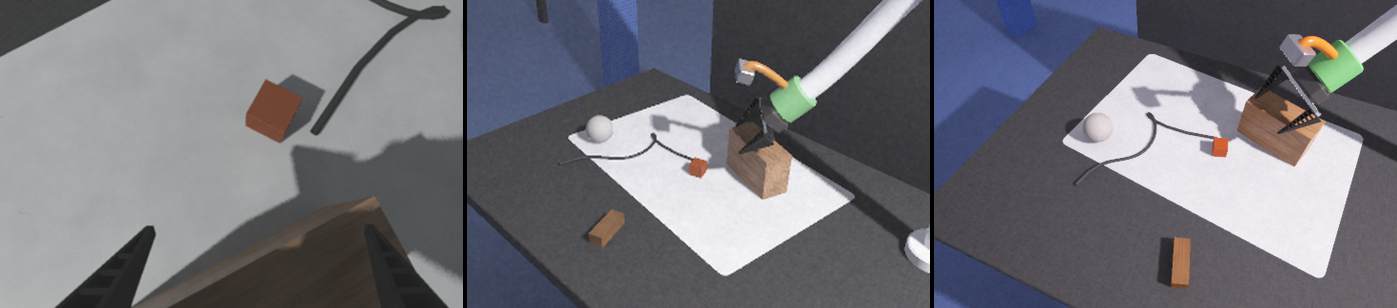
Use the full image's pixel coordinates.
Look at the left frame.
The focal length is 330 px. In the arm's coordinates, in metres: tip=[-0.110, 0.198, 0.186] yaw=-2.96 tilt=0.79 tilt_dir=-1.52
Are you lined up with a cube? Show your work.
Cube: pixel (272, 111)
Where the gripper would land if it went straight down: (252, 227)
Error right in the picture ≈ 0.010 m
Error up in the picture ≈ 0.068 m
Picture right, in the arm's axes = (cos(yaw), sin(yaw)) = (cos(-2.96), sin(-2.96)) = (-0.984, -0.181)
Picture up, in the arm's axes = (-sin(yaw), cos(yaw)) = (0.181, -0.984)
Move = error right × picture right + error up × picture up = 0.010 × (-0.984, -0.181) + 0.068 × (0.181, -0.984) = (0.002, -0.069) m
New position = tip + move = (-0.110, 0.198) + (0.002, -0.069) = (-0.108, 0.129) m
Length of the move = √(0.002² + (-0.069)²) = 0.069 m
Lined up (within 0.02 m)? 0.069 ≥ 0.02, so no
